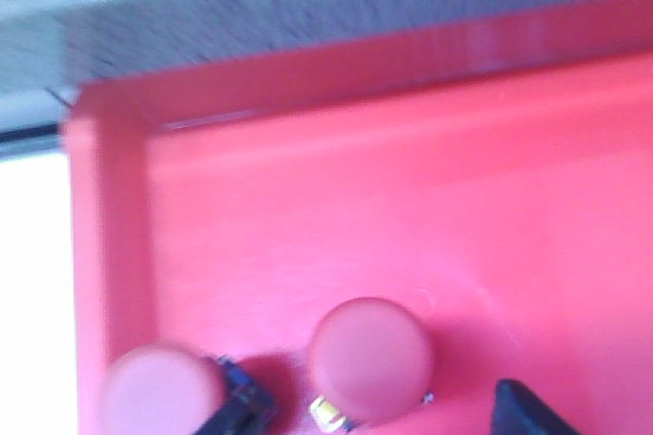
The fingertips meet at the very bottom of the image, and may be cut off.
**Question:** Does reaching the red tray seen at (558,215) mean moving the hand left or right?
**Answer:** right

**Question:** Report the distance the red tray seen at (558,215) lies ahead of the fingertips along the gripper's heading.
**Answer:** around 157 millimetres

